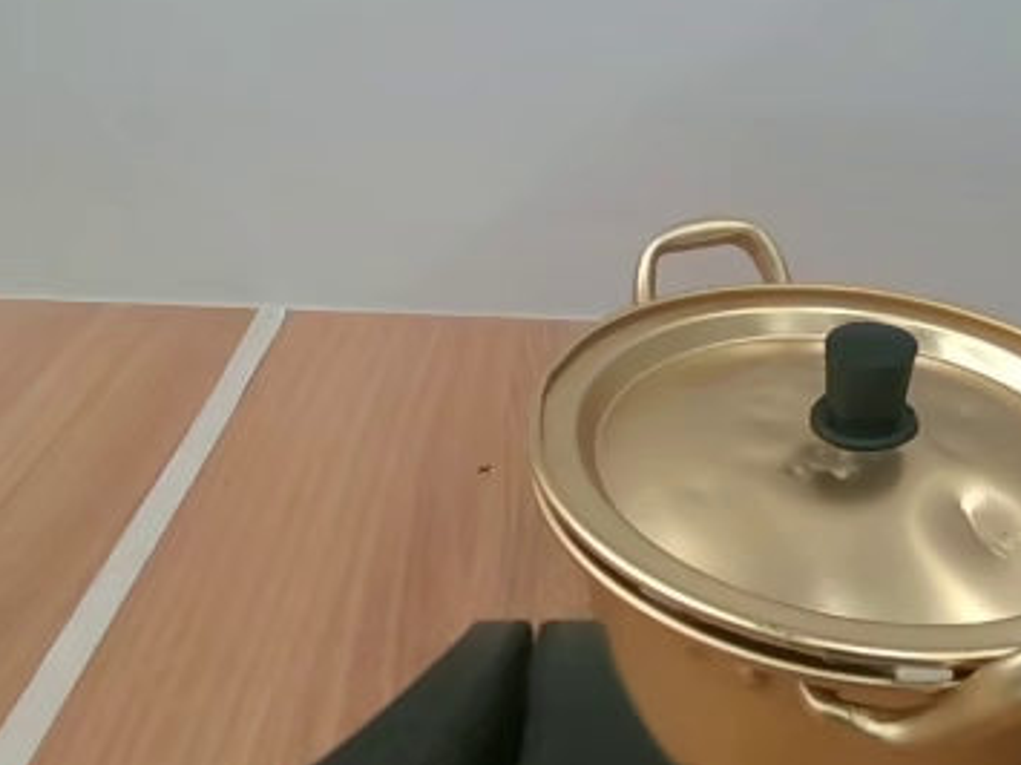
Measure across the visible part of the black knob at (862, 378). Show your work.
Physical span: about 3.3 cm
Edge pixels: (862, 320), (862, 452)
Span in the image = 452 - 320 = 132 px
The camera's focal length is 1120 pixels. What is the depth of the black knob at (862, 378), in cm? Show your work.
Depth = focal length * physical span / span in the image = 1120 * 3.3 / 132 = 28.0 cm
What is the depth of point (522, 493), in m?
0.383
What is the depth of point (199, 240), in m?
0.474
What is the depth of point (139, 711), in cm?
29.2
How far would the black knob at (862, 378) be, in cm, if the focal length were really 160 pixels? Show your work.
Depth = focal length * physical span / span in the image = 160 * 3.3 / 132 = 4.0 cm
